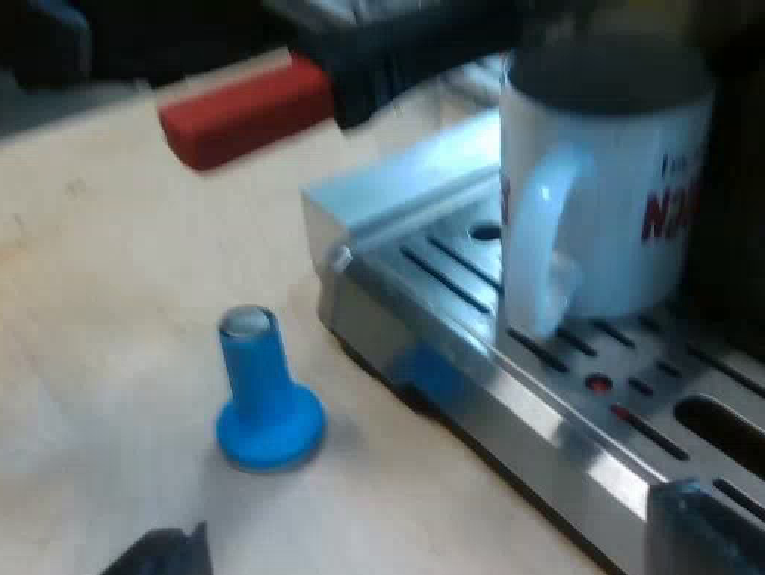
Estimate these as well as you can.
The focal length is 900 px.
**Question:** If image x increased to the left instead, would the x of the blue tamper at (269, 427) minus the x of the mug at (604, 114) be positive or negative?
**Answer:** positive

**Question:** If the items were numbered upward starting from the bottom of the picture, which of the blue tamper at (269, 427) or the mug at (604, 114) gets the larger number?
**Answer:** the mug

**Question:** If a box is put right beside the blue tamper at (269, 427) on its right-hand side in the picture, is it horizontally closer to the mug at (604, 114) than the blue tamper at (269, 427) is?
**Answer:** yes

